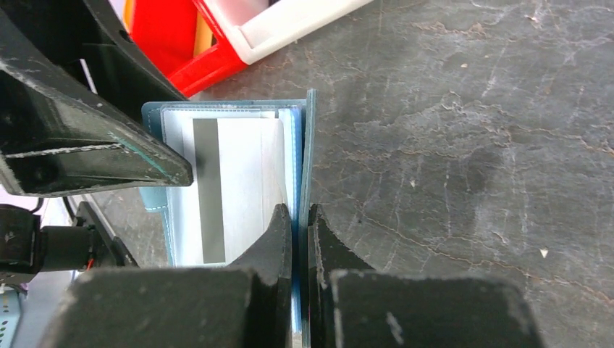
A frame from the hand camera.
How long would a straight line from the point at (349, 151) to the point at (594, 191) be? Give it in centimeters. about 13.2 cm
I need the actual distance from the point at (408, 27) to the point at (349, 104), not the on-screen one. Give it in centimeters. about 6.4 cm
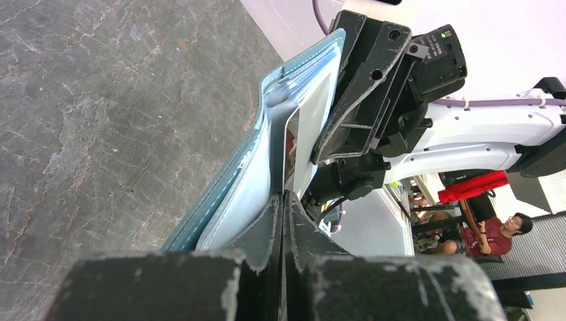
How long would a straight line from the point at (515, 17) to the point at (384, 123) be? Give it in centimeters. about 52.7 cm
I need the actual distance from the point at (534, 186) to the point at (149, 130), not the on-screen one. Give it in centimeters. about 111.2 cm
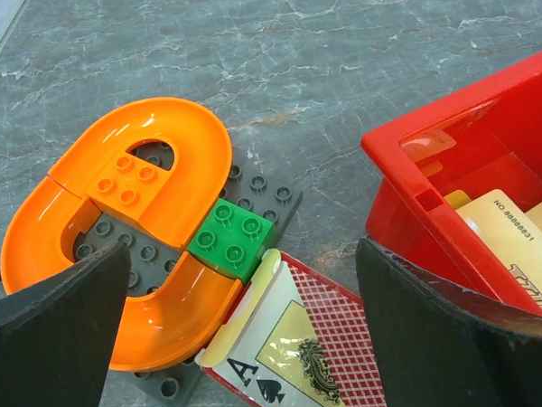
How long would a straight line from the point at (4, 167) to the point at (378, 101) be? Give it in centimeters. about 25.2 cm
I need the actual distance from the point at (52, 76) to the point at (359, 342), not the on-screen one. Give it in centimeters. about 28.6 cm
